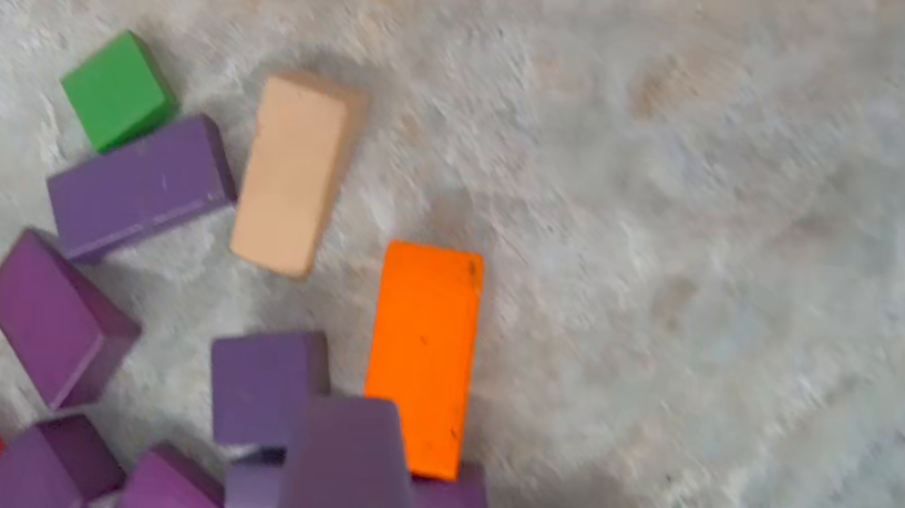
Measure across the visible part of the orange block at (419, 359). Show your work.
Actual span ≈ 2.9 cm
Opposite edges: (370, 353), (471, 367)
Span in the image = sqrt((471 - 370)^2 + (367 - 353)^2) = 102 px
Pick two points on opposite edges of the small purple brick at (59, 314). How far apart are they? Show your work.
Actual span ≈ 3.3 cm
Opposite edges: (19, 358), (91, 281)
Span in the image = sqrt((91 - 19)^2 + (358 - 281)^2) = 105 px
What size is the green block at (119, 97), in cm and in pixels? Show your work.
Actual span ≈ 3.3 cm
Opposite edges: (94, 53), (141, 135)
Span in the image = sqrt((141 - 94)^2 + (135 - 53)^2) = 95 px
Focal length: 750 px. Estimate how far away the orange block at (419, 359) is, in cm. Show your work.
Depth = focal length * actual span / span in the image = 750 * 2.9 / 102 = 21.3 cm
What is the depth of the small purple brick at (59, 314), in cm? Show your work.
Depth = focal length * actual span / span in the image = 750 * 3.3 / 105 = 23.6 cm
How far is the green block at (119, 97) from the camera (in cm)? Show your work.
Depth = focal length * actual span / span in the image = 750 * 3.3 / 95 = 26.1 cm
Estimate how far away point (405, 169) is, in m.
0.25
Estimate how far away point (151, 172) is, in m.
0.25
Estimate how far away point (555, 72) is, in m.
0.25
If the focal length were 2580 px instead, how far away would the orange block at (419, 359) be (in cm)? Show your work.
Depth = focal length * actual span / span in the image = 2580 * 2.9 / 102 = 73.4 cm
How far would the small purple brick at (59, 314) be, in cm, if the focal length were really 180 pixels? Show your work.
Depth = focal length * actual span / span in the image = 180 * 3.3 / 105 = 5.7 cm
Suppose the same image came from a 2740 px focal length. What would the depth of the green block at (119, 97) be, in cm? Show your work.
Depth = focal length * actual span / span in the image = 2740 * 3.3 / 95 = 95.2 cm
